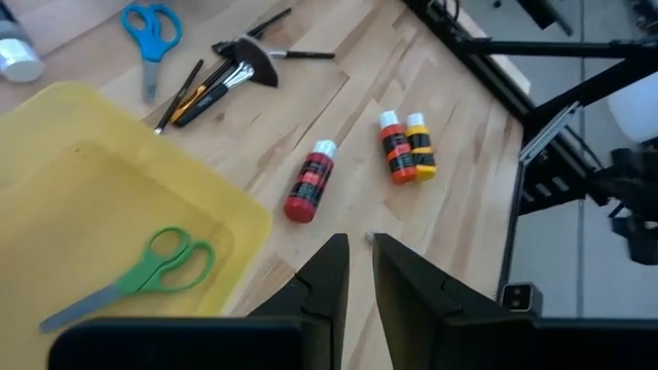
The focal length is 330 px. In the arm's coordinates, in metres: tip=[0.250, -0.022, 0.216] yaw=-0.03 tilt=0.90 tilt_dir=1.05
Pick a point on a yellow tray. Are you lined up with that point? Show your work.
Yellow tray: at (62, 176)
Where the gripper would land if lowered straight down: (213, 299)
Offset right in the image ≈ -0.132 m
Offset up in the image ≈ 0.090 m
Image right, in the arm's axes = (cos(yaw), sin(yaw)) = (cos(-0.03), sin(-0.03)) = (1.000, -0.030)
Image up, in the arm's axes = (-sin(yaw), cos(yaw)) = (0.030, 1.000)
Move = offset right × image right + offset up × image up = -0.132 × (1.000, -0.030) + 0.090 × (0.030, 1.000) = (-0.129, 0.094) m
Target = tip + move = (0.250, -0.022) + (-0.129, 0.094) = (0.121, 0.072) m
Length of the move = √((-0.129)² + 0.094²) = 0.160 m
Lined up (within 0.02 m)? 0.160 ≥ 0.02, so no
